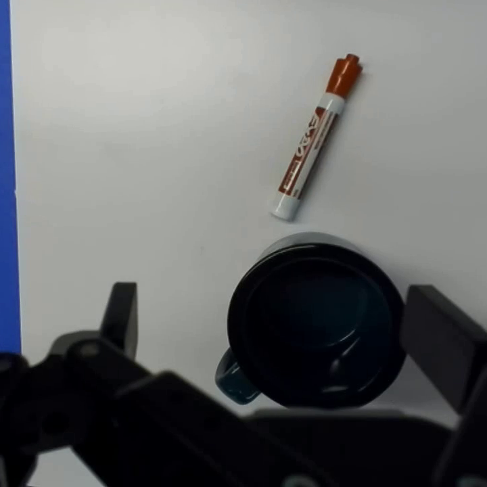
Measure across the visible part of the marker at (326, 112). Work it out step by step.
Actual span ≈ 12.3 cm
Opposite edges: (278, 218), (353, 55)
Span in pixels = sqrt((353 - 278)^2 + (218 - 55)^2) = 179 px
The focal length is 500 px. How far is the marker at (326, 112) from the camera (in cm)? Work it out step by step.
Depth = focal length * actual span / span in pixels = 500 * 12.3 / 179 = 34.4 cm
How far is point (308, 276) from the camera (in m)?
0.331
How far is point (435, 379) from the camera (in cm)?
14.1
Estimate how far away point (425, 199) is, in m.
0.353
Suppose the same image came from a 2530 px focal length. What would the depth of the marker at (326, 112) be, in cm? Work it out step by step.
Depth = focal length * actual span / span in pixels = 2530 * 12.3 / 179 = 173.8 cm
